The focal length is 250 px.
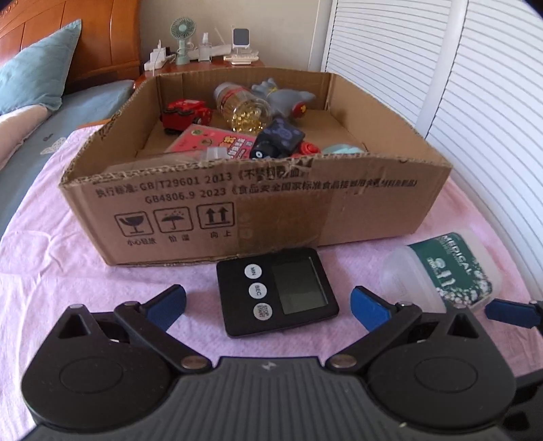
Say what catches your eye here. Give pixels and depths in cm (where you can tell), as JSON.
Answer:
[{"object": "black digital timer", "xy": [277, 291], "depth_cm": 15.1}, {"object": "capsule bottle", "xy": [244, 109], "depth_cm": 24.3}, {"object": "red toy car", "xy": [185, 114], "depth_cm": 23.7}, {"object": "cardboard box", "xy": [272, 217], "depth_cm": 14.7}, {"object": "grey toy", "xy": [285, 97], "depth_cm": 26.2}, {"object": "nightstand", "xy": [218, 64]}]

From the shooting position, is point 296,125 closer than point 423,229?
No

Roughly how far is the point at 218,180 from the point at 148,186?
3.6cm

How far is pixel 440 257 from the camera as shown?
135 mm

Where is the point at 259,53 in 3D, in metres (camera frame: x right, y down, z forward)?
(-0.044, -0.832, 1.006)

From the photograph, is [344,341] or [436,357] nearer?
[436,357]

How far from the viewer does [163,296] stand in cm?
11.6

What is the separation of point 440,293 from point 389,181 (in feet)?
0.243

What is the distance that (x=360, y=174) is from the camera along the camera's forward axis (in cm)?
13.4

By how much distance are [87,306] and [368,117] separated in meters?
0.315

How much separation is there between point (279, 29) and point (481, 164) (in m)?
1.054

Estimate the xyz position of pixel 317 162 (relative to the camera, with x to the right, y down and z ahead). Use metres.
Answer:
(0.025, -0.033, 0.123)

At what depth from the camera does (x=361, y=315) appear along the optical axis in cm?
12.4

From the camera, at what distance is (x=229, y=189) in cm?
12.6

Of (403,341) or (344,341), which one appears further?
(344,341)

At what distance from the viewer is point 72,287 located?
142mm

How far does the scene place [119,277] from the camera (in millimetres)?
153

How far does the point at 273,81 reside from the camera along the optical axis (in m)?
0.291
